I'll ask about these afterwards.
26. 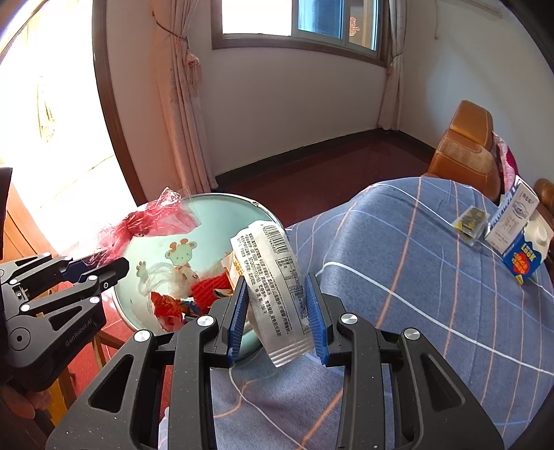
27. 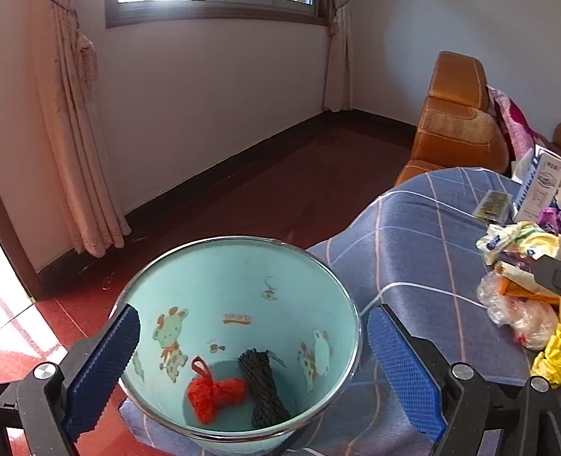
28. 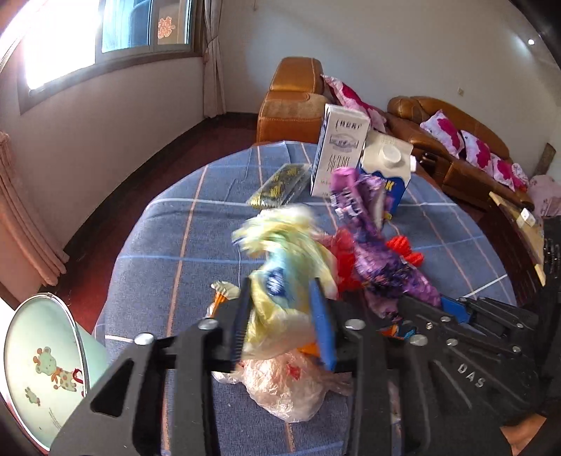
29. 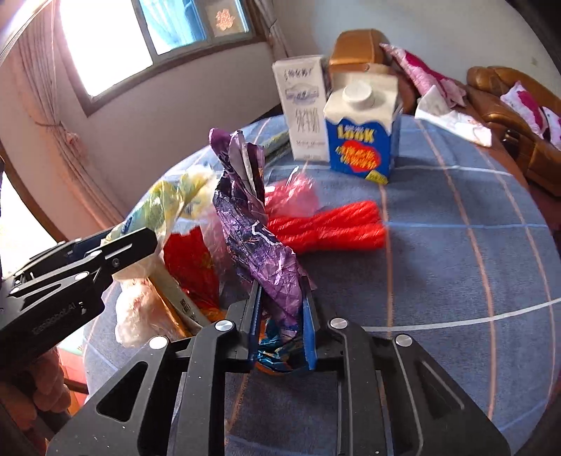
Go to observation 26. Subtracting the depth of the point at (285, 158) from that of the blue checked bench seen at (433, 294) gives -134 centimetres.
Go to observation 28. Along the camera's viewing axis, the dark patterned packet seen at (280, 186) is 30 centimetres out.
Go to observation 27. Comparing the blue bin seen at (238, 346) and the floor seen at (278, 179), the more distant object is the floor.
